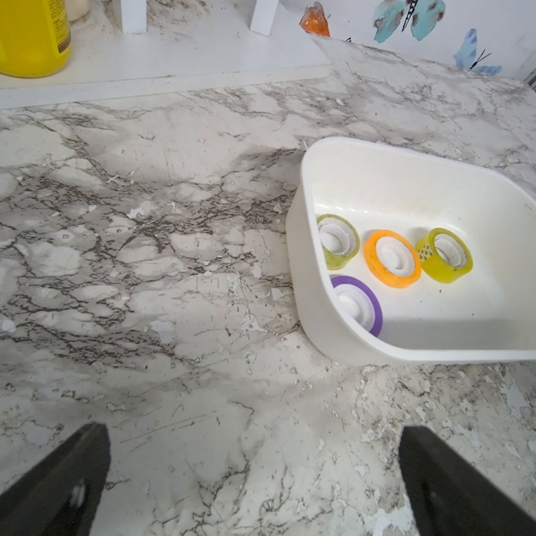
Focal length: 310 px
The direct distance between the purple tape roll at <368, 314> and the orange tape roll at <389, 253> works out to 3 inches.
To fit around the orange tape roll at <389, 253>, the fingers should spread 2 inches.
